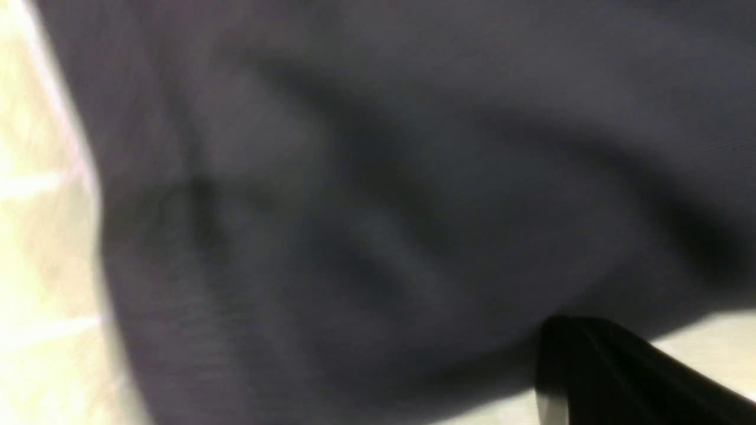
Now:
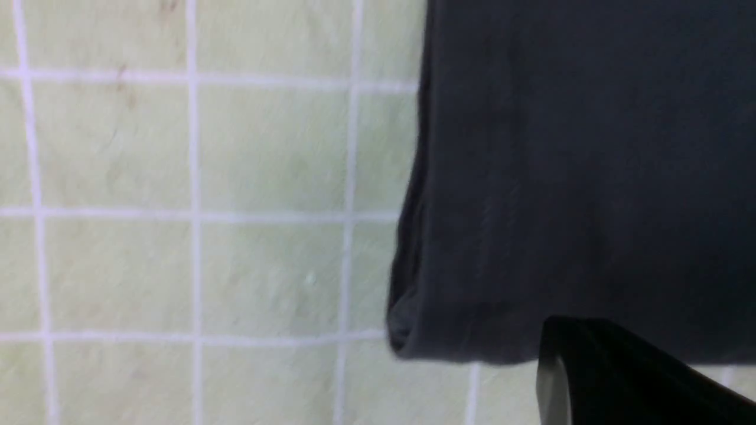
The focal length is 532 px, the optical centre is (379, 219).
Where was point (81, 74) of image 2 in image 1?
out of view
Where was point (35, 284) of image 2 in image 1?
out of view
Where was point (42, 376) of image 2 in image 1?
out of view
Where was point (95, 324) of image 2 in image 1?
out of view
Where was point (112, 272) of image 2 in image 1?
out of view
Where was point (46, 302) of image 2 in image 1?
out of view
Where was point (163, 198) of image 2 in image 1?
out of view
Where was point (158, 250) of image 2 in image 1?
out of view
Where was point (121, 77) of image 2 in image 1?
out of view
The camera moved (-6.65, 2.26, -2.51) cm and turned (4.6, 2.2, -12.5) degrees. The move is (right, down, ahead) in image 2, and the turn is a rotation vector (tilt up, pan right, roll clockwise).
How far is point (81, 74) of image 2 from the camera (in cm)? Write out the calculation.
In image 1: out of view, so can't triangulate
Depth: about 15.5 cm
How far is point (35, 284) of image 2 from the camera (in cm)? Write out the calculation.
In image 1: out of view, so can't triangulate
Depth: about 16.8 cm
